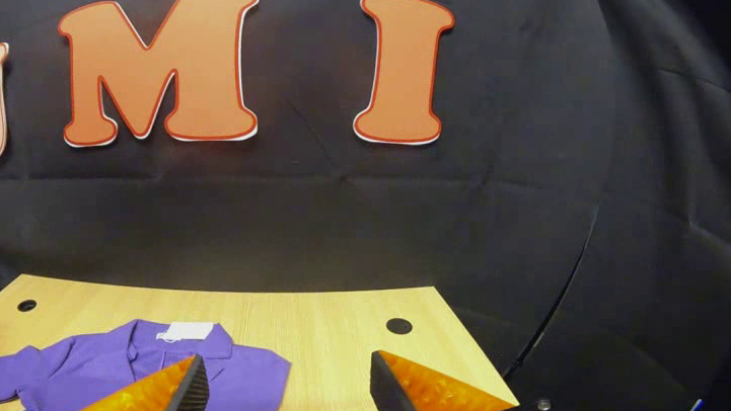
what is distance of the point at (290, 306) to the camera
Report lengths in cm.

65.9

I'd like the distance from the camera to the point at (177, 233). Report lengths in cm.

55.1

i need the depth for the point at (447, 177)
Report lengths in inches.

24.5

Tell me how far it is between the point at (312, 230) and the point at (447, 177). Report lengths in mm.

286

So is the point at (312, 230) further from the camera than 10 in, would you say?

Yes.

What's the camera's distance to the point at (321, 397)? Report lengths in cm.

41.7

